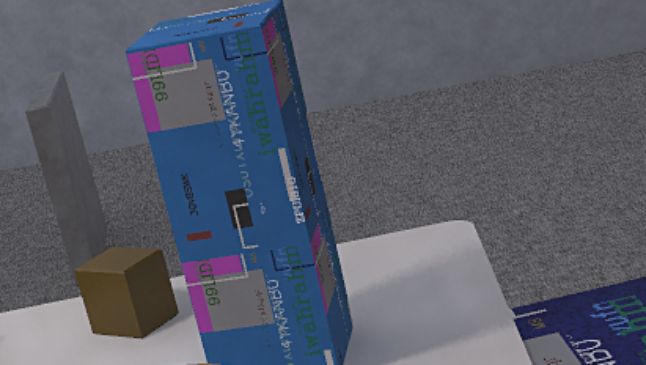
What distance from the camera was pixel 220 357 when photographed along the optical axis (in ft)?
2.275

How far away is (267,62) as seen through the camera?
63.7 cm

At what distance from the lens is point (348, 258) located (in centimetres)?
85.9

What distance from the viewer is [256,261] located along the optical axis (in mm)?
672

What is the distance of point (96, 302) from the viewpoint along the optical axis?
80.9 centimetres

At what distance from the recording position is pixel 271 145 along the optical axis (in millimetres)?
651

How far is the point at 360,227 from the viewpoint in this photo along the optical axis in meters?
2.967

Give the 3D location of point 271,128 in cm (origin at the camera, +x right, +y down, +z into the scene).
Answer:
(-2.6, -2.7, 64.8)

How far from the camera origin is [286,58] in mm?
681

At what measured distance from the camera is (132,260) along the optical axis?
2.629 feet
